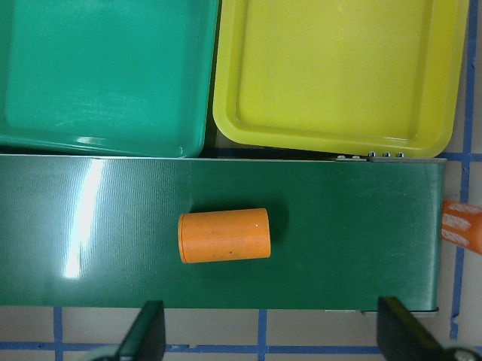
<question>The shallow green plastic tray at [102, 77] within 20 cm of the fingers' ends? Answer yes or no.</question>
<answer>no</answer>
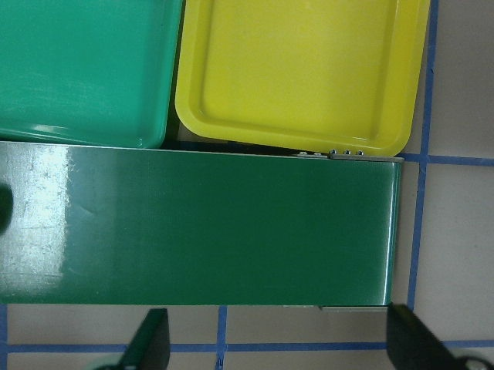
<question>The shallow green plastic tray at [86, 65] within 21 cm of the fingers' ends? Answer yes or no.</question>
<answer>no</answer>
